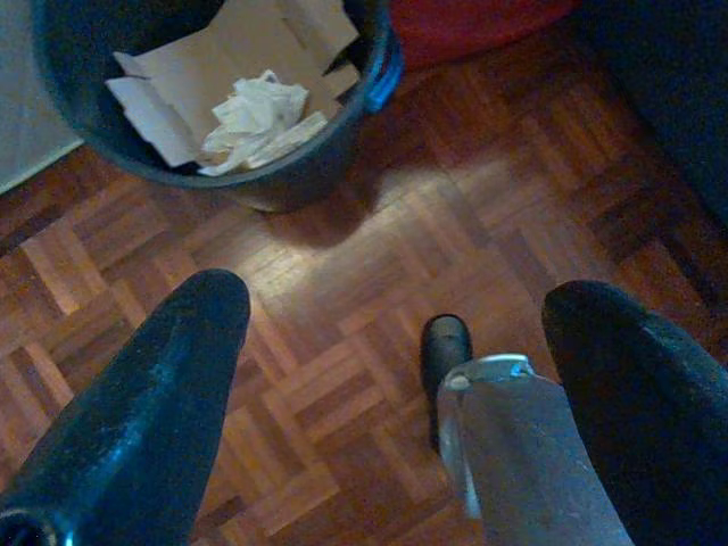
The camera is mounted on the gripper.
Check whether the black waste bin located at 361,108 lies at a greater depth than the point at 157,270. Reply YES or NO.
NO
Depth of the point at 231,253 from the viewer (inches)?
~25.2 in
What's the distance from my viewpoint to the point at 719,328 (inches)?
~23.8 in
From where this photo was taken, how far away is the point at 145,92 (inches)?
~18.0 in
